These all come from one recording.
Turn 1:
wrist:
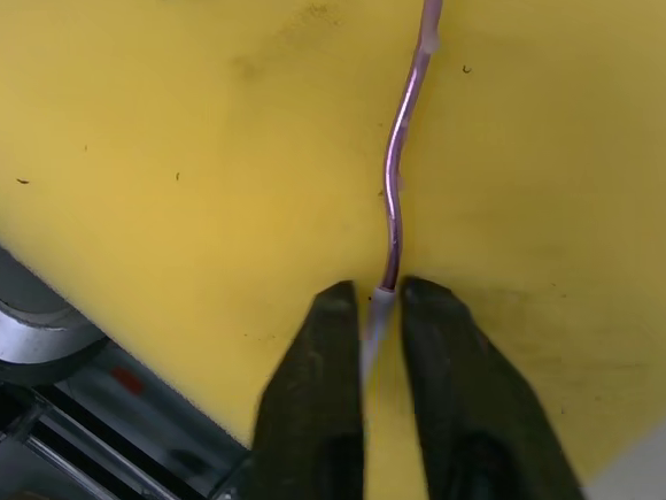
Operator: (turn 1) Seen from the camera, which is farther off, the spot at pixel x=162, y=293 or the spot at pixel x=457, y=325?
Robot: the spot at pixel x=162, y=293
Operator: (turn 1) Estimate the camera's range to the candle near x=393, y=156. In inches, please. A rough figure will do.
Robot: 4 inches
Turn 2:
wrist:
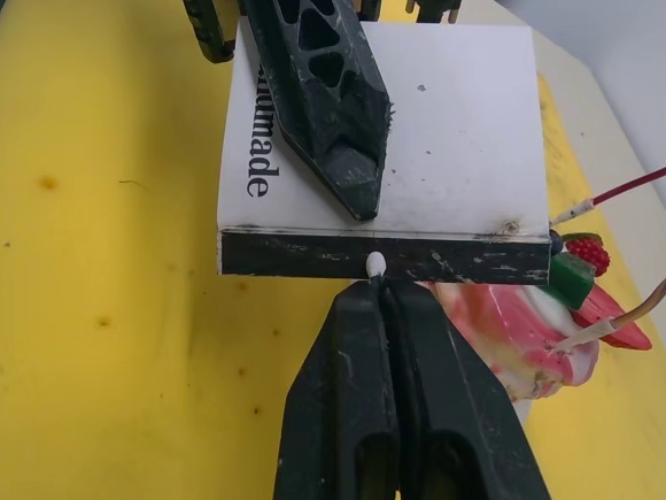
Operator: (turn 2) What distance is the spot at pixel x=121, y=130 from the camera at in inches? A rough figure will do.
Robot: 8 inches
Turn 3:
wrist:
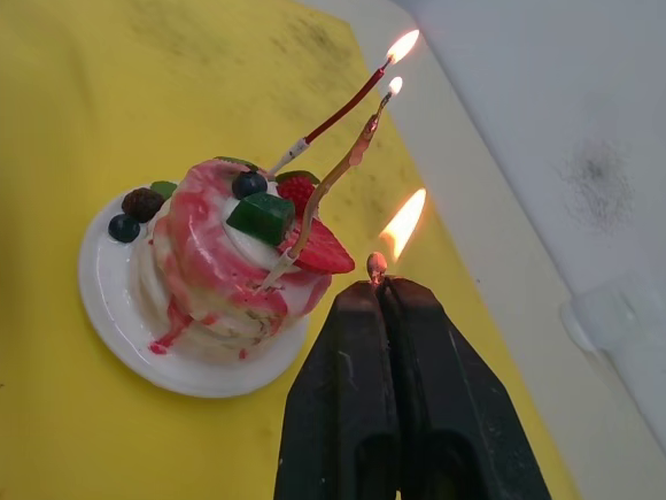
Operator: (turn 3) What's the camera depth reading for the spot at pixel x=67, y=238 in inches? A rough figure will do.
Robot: 9 inches
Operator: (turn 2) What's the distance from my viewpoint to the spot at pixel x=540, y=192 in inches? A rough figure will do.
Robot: 4 inches
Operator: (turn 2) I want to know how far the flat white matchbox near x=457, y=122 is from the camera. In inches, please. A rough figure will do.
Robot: 4 inches
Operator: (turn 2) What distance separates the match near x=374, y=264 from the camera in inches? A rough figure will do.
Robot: 4 inches
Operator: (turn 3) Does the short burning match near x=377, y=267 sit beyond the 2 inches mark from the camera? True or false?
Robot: true
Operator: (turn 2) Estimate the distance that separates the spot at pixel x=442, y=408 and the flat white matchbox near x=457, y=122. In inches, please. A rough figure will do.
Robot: 3 inches
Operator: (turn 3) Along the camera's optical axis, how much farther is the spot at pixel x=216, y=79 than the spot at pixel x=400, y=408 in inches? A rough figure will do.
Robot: 11 inches
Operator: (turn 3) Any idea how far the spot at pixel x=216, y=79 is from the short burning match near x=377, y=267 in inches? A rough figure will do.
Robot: 12 inches
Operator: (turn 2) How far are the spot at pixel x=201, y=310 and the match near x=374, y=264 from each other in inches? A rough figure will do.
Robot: 4 inches
